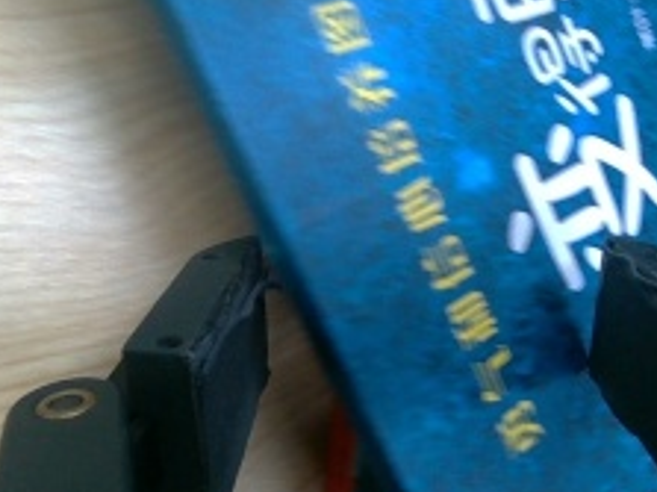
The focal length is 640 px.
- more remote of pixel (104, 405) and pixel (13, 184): pixel (13, 184)
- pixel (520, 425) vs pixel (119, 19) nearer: pixel (520, 425)
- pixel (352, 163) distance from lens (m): 0.081
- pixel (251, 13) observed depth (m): 0.080
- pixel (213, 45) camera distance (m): 0.077
